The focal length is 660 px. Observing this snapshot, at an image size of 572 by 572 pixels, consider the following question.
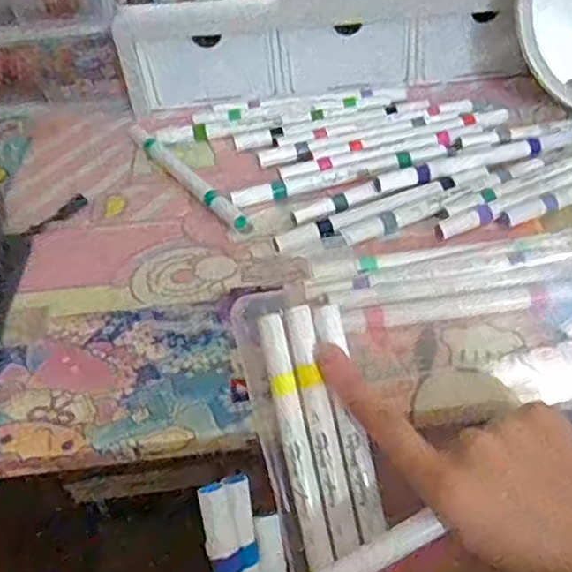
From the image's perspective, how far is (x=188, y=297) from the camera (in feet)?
1.358

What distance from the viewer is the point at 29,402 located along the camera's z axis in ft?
1.199

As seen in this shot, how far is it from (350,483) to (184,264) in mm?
186

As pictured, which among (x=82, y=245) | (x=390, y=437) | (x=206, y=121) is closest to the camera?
(x=390, y=437)

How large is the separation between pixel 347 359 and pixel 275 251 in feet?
0.423

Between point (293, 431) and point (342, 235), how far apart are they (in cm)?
14.8

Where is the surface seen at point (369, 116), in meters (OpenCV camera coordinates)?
(0.068, -0.137, 0.534)

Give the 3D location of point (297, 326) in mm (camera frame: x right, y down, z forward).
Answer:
(6, 20, 329)

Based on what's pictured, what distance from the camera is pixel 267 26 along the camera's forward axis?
0.562 metres

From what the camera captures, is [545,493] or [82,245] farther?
[82,245]

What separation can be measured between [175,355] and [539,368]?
0.202 m

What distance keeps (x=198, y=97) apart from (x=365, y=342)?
1.034 ft

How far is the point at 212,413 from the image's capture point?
13.64 inches

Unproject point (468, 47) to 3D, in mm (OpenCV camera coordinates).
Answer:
(161, -211, 577)

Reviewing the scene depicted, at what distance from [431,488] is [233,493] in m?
0.088

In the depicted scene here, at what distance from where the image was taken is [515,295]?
37.7 centimetres

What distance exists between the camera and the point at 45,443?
345 millimetres

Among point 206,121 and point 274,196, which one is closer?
point 274,196

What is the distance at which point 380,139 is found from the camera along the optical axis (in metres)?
0.507

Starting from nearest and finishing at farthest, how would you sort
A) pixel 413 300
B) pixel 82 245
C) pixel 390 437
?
pixel 390 437
pixel 413 300
pixel 82 245

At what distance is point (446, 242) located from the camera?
41.9cm

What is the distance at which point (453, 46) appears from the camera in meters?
0.580

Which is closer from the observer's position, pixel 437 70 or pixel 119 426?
pixel 119 426
